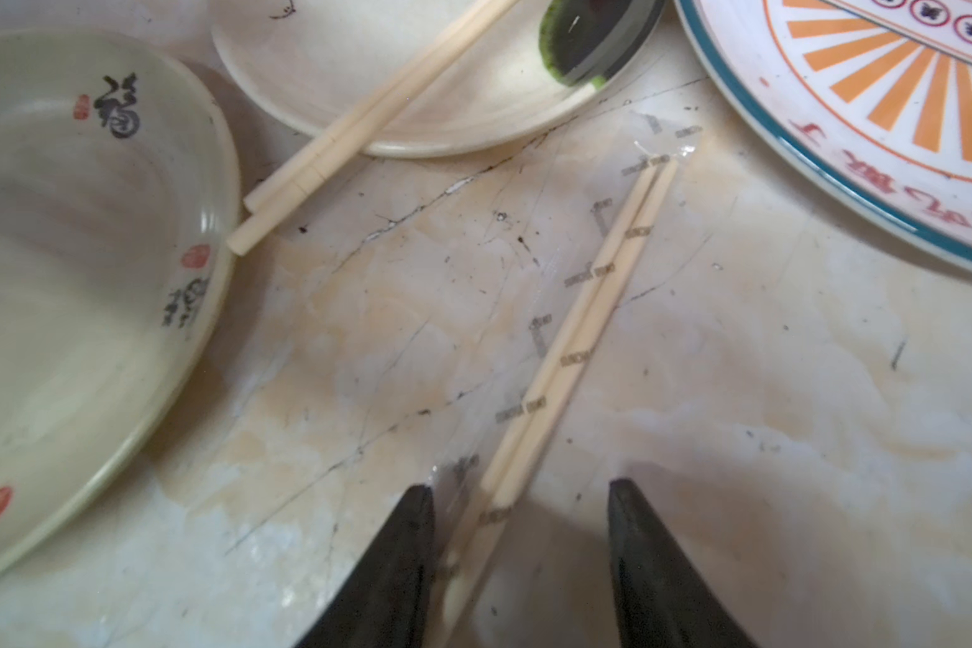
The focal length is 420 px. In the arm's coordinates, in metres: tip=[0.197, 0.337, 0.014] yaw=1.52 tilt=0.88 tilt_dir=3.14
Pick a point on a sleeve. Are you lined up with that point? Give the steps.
Sleeve: pixel (539, 332)
Spot straight below the gripper: (521, 517)
Error right in the picture ~ 0.005 m
Error up in the picture ~ 0.042 m
Picture right, in the arm's axes = (cos(yaw), sin(yaw)) = (cos(1.52), sin(1.52)) = (0.051, 0.999)
Picture up, in the arm's axes = (-sin(yaw), cos(yaw)) = (-0.999, 0.051)
Move = error right * picture right + error up * picture up = 0.005 * (0.051, 0.999) + 0.042 * (-0.999, 0.051) = (-0.042, 0.007) m
Goal = tip + move = (0.197, 0.337) + (-0.042, 0.007) = (0.155, 0.344) m
Length of the move = sqrt((-0.042)**2 + 0.007**2) = 0.043 m
Lined up (within 0.02 m)? 0.043 >= 0.02, so no
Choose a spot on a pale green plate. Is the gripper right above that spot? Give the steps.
Pale green plate: pixel (66, 314)
Spot straight below the gripper: (521, 517)
Error right in the picture ~ -0.129 m
Error up in the picture ~ 0.045 m
Picture right, in the arm's axes = (cos(yaw), sin(yaw)) = (cos(1.52), sin(1.52)) = (0.051, 0.999)
Picture up, in the arm's axes = (-sin(yaw), cos(yaw)) = (-0.999, 0.051)
Move = error right * picture right + error up * picture up = -0.129 * (0.051, 0.999) + 0.045 * (-0.999, 0.051) = (-0.052, -0.127) m
Goal = tip + move = (0.197, 0.337) + (-0.052, -0.127) = (0.145, 0.210) m
Length of the move = sqrt((-0.052)**2 + (-0.127)**2) = 0.137 m
Lined up (within 0.02 m)? 0.137 >= 0.02, so no
